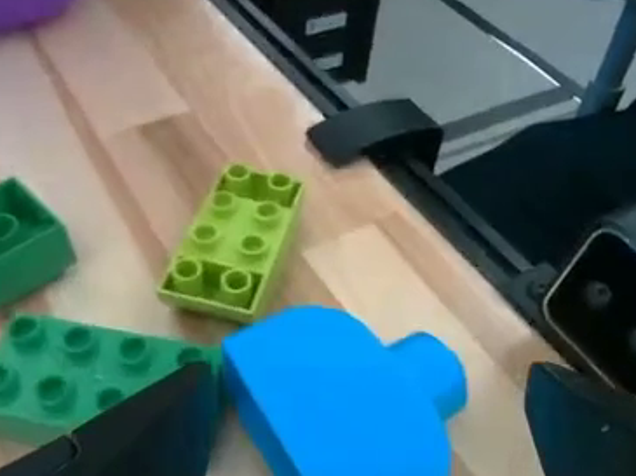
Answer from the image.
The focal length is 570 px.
A gripper heading camera-left to come level with the small green brick at (2, 238) halts here. Which error is this, stopped short or overshot?
Answer: stopped short
Which way, left or right, should a helper shove the small green brick at (2, 238), as seen by the camera, so the gap between it and the gripper grows?
Answer: left
